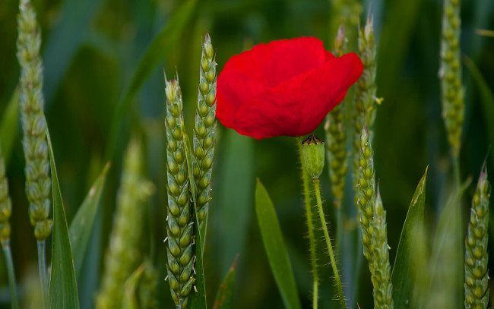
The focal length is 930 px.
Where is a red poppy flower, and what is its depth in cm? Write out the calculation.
Pixel: (283, 87)
Edge pixels: (216, 107), (361, 64)
Size in the image = sqrt((361 - 216)**2 + (107 - 64)**2) = 151 px
Physical size ~ 6.6 cm
Distance from the camera = focal length * physical size / size in the image = 930 * 6.6 / 151 = 40.6 cm
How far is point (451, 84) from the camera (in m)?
0.491
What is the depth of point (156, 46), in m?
0.544
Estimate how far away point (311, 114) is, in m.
0.399
